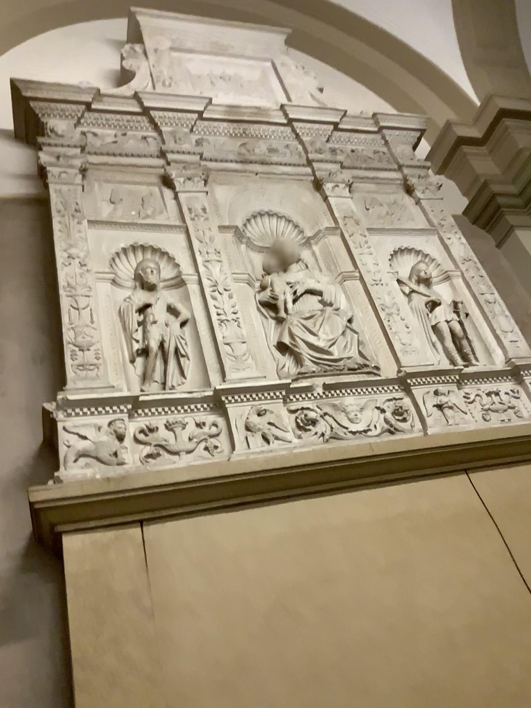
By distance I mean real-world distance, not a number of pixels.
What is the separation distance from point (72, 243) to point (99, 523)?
1.19 metres

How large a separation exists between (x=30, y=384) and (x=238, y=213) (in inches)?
50.5

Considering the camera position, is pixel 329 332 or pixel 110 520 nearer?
pixel 110 520

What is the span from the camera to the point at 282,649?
1668mm

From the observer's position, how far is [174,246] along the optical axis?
2.61 metres

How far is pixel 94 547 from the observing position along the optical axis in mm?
1688

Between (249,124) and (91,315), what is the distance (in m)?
1.61

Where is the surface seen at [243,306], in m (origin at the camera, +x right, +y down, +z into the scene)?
(-0.10, -0.19, 2.49)

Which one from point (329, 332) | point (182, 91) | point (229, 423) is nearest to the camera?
point (229, 423)

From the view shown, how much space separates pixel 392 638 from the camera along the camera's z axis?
177cm

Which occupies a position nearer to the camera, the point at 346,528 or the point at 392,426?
the point at 346,528

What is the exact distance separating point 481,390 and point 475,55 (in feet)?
8.79

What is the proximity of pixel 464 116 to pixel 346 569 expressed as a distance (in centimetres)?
323

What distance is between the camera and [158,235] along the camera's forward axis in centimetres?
263

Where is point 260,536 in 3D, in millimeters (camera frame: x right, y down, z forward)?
(-20, 578, 1848)

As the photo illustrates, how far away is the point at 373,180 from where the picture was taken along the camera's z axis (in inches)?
131

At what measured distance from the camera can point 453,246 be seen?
3129 millimetres

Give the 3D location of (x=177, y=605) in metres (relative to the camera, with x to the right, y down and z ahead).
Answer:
(-0.25, 0.71, 1.66)

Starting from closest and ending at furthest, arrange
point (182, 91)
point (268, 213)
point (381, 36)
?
point (268, 213)
point (182, 91)
point (381, 36)

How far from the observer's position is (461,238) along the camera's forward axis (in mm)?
3215

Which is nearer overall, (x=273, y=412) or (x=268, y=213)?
(x=273, y=412)

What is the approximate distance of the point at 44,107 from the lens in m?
2.85

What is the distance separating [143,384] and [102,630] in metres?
0.86
